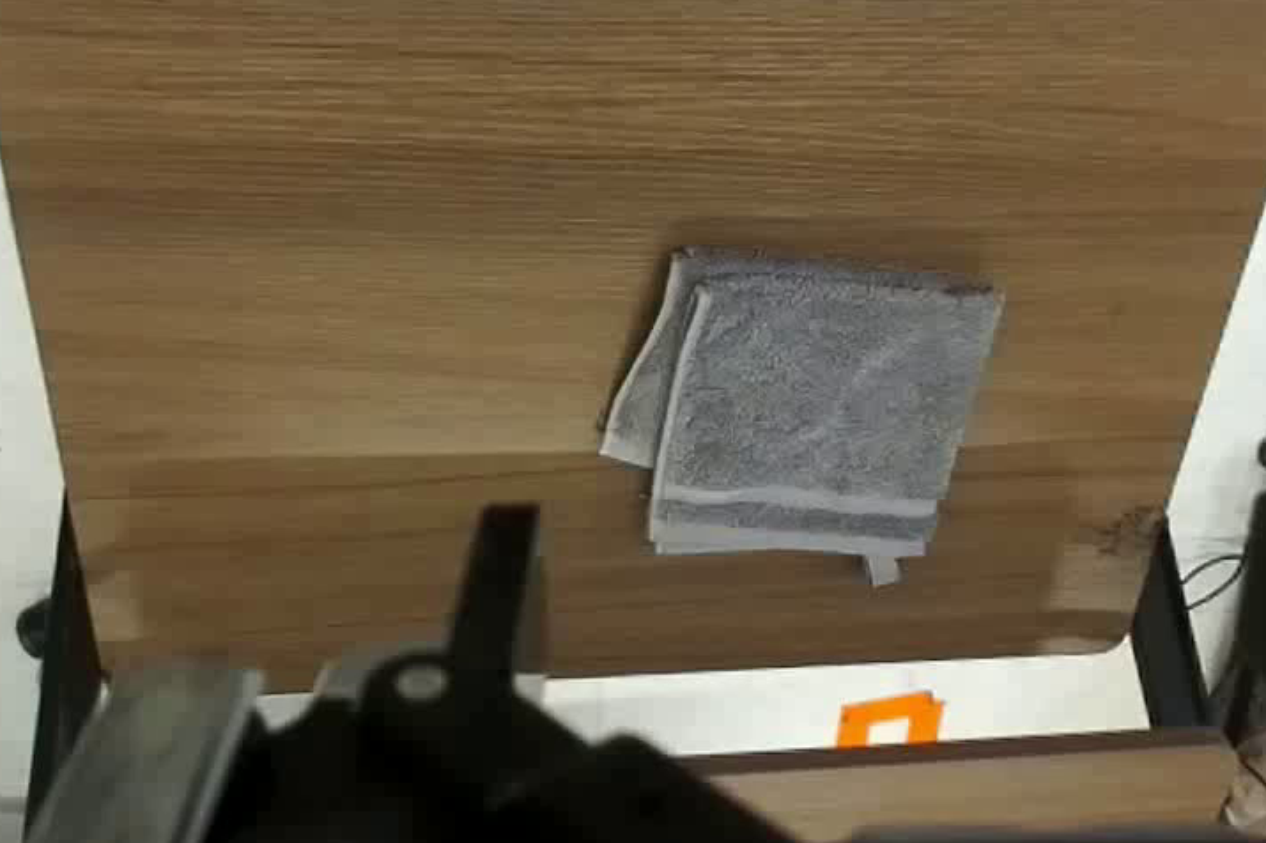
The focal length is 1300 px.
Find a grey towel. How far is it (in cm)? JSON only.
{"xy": [824, 390], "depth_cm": 72.1}
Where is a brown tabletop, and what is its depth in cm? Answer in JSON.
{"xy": [312, 208], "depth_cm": 63.3}
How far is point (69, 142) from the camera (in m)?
0.598
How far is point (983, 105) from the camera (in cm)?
64.9
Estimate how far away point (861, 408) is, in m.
0.729
